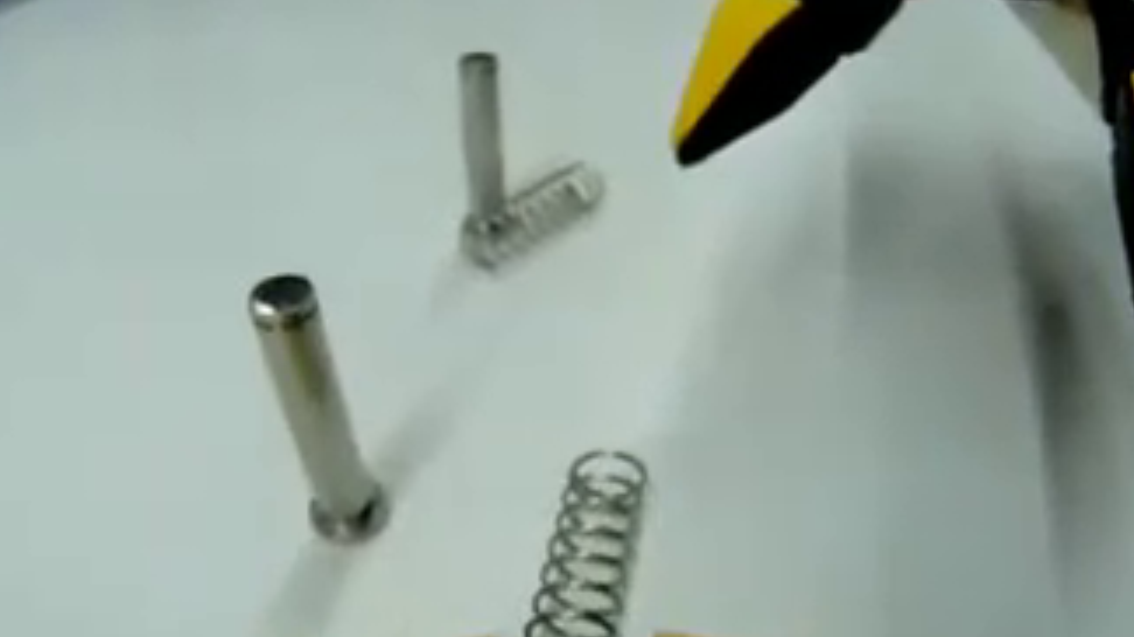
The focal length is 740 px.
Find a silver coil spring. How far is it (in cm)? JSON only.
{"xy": [579, 551], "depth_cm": 14.0}
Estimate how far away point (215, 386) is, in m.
0.178
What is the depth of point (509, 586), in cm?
13.4
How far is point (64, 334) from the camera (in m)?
0.195
